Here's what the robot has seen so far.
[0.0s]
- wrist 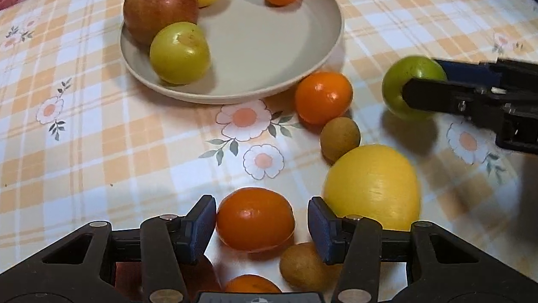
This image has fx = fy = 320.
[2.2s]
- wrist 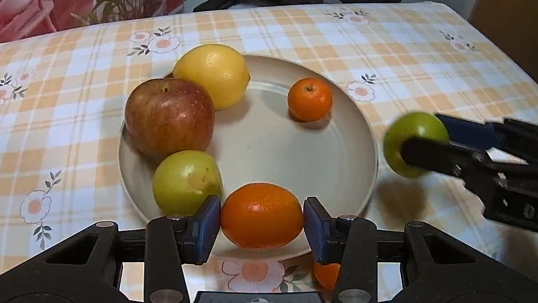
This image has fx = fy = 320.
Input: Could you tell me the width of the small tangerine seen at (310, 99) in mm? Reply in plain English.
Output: The real-world width of the small tangerine seen at (310, 99) is close to 40 millimetres.
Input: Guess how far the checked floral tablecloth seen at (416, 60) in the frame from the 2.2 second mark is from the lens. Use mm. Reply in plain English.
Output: Measured from the camera, the checked floral tablecloth seen at (416, 60) in the frame from the 2.2 second mark is 373 millimetres away.
